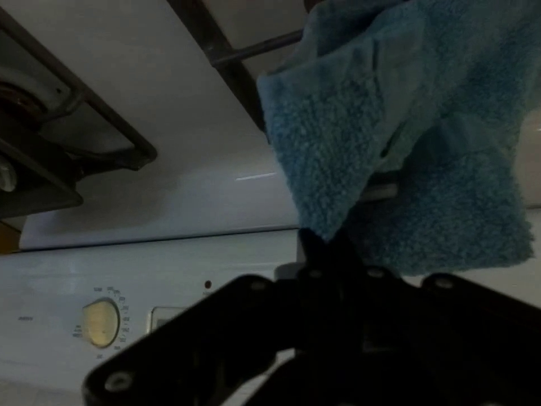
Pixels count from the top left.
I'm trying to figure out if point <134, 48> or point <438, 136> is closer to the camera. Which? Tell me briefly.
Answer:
Point <438, 136>, by the look of it.
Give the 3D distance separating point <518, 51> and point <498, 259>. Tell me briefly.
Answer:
Best guess: 8.7 cm.
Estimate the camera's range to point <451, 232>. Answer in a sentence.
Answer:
Point <451, 232> sits about 16.4 cm away.
